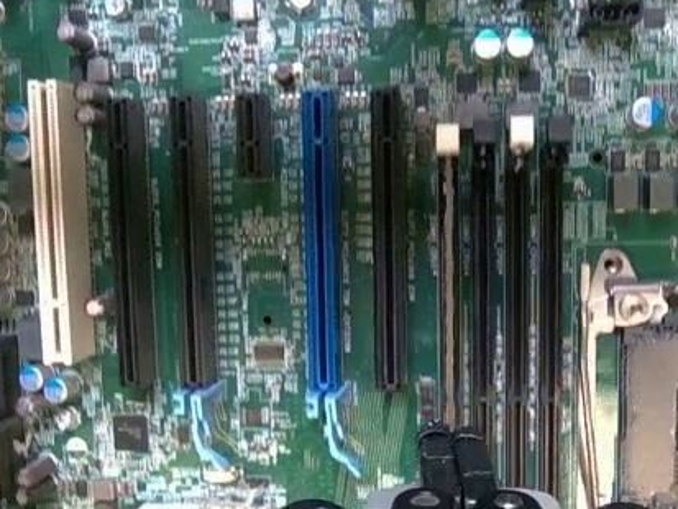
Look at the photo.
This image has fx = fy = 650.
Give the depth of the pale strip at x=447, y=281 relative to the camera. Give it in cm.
Approximately 19.4 cm.
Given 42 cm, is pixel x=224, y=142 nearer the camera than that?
Yep.
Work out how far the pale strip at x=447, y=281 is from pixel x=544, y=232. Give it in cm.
Approximately 3.2 cm.
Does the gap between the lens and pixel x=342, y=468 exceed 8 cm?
Yep.
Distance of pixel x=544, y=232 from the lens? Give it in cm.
Approximately 18.8 cm.
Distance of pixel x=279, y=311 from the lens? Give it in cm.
Approximately 20.7 cm.
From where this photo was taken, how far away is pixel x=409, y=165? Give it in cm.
Approximately 19.7 cm.
